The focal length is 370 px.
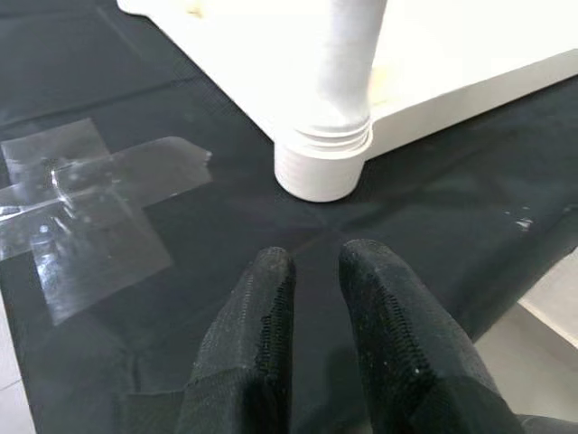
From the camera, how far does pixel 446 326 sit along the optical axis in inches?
2.56

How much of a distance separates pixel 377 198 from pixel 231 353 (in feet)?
0.56

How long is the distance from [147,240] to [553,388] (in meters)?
0.96

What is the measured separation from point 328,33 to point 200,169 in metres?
0.12

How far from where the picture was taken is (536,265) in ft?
0.66

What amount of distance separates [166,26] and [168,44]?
0.01 meters

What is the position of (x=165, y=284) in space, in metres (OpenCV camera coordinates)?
(-0.060, 0.033, 0.171)

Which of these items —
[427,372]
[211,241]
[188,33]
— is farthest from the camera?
[188,33]

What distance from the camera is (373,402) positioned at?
72 mm

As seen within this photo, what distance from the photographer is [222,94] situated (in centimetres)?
28.2

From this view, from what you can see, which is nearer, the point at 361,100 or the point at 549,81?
the point at 361,100

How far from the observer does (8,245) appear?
175mm

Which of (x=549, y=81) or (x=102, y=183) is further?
(x=549, y=81)

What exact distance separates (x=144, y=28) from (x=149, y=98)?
12.9 centimetres

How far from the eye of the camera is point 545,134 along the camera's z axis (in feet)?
0.91

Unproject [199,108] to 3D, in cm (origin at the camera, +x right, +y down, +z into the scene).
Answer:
(-7.0, -7.5, 26.8)

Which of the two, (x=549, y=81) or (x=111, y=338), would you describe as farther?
(x=549, y=81)

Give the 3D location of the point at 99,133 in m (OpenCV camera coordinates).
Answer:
(-0.129, -0.052, 0.241)

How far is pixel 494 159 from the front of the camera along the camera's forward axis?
25.3cm

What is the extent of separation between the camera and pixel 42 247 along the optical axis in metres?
0.18

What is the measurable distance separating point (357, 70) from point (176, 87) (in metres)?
0.18

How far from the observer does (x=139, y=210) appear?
20.0 centimetres

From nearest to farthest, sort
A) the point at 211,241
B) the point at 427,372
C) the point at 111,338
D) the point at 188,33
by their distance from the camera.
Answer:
the point at 427,372, the point at 111,338, the point at 211,241, the point at 188,33
